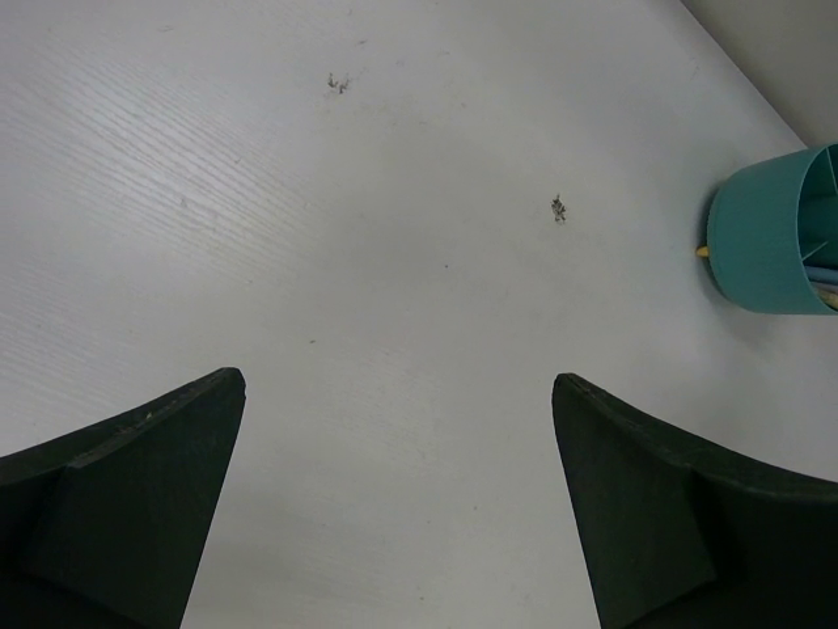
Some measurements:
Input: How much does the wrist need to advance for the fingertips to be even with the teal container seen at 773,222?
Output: Roughly 24.9 cm
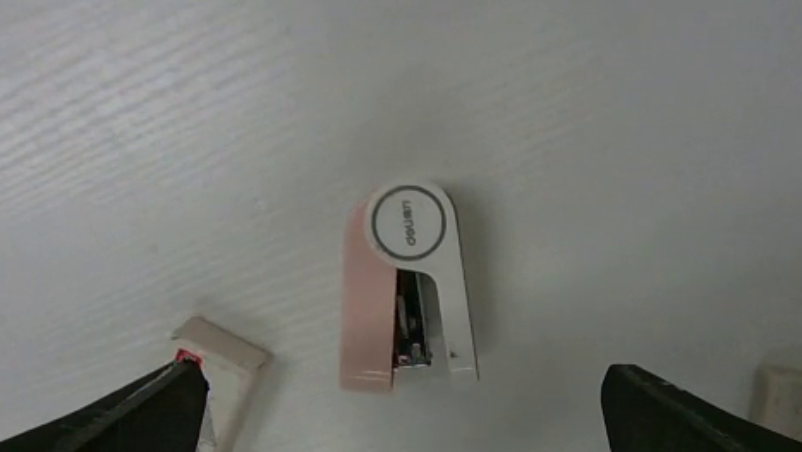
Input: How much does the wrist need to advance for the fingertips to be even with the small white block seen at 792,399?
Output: Roughly 2.8 cm
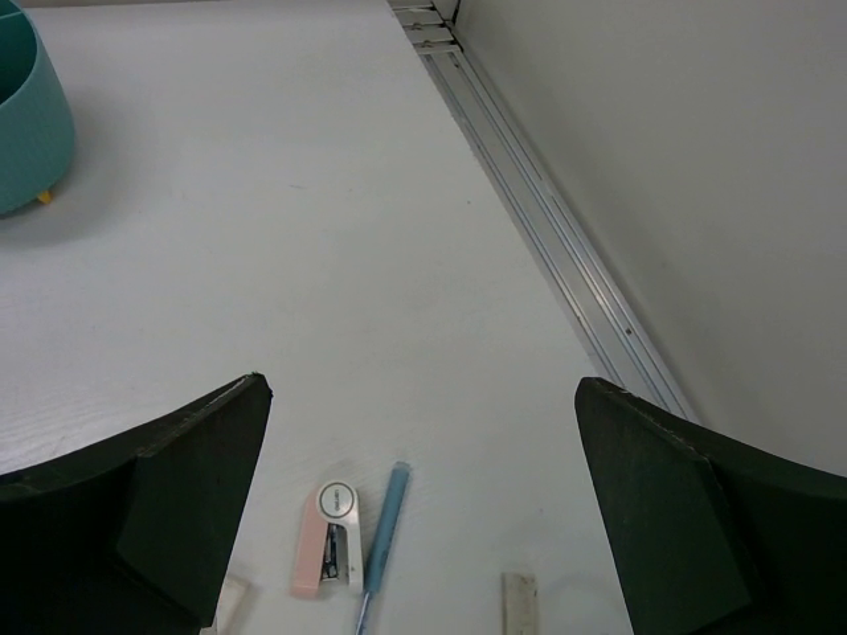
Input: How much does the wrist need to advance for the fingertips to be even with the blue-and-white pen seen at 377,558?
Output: Roughly 1.6 cm
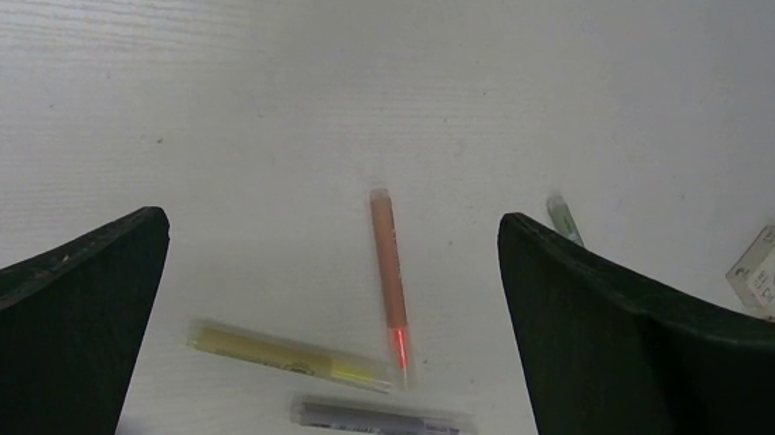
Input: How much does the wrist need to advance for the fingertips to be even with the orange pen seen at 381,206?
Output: Roughly 9.9 cm
